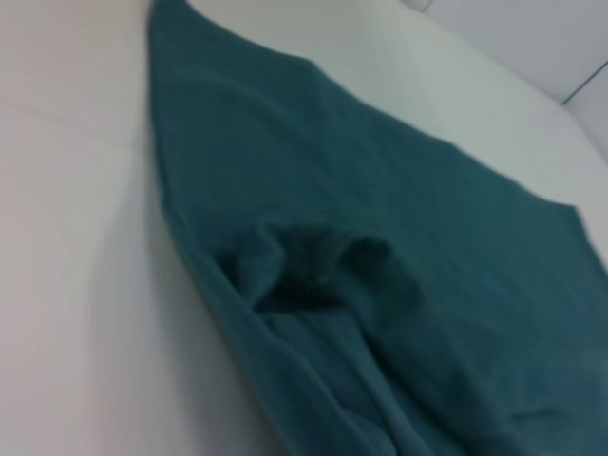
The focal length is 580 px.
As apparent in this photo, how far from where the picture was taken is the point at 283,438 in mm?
235

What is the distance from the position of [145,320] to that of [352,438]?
0.097 m

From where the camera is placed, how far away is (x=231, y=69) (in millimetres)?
418

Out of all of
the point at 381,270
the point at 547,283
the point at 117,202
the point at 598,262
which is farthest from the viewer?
the point at 598,262

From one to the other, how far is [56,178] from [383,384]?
0.592ft

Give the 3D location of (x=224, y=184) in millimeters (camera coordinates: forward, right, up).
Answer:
(328, -41, 27)

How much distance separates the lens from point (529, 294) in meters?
0.472

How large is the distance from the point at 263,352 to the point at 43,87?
0.175 metres

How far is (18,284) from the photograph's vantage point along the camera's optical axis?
0.713ft

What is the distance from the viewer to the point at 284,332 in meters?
0.275

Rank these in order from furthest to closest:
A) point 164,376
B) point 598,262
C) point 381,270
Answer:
1. point 598,262
2. point 381,270
3. point 164,376

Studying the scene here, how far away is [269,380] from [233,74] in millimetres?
249

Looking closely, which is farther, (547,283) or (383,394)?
(547,283)

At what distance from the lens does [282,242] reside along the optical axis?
1.057 feet

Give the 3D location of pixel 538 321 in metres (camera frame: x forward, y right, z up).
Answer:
(0.447, 0.184, -0.069)

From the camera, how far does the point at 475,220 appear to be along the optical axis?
0.503m

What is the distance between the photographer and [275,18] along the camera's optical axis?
53.6 centimetres

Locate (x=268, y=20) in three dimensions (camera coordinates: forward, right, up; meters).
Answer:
(0.523, -0.026, 0.190)

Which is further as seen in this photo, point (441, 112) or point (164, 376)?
point (441, 112)

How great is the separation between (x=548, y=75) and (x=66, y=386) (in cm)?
101.3

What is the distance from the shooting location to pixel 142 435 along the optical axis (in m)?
0.208

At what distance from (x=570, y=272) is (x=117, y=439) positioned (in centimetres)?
47.4

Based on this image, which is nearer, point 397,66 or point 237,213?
point 237,213
